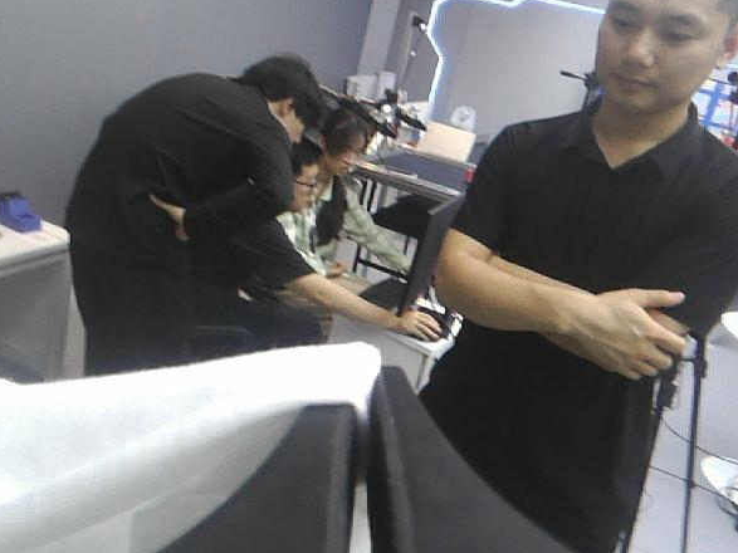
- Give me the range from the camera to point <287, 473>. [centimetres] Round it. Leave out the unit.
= 8
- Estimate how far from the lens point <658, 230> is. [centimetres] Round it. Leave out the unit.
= 88
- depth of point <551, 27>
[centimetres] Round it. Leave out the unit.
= 426
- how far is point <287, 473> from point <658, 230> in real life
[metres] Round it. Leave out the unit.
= 0.90
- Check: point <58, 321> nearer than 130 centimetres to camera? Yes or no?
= no
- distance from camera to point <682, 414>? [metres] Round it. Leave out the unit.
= 3.06
